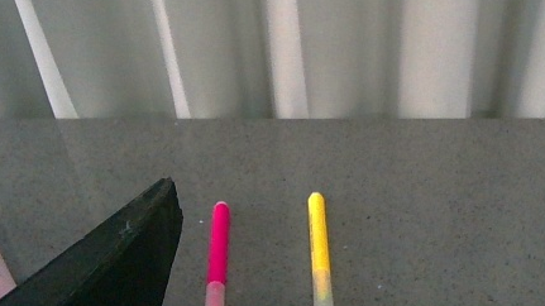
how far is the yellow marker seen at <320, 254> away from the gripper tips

0.365 m

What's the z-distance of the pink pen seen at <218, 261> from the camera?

0.433 m

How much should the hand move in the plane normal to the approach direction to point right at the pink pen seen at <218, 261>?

0.112 m to the left, then 0.280 m down

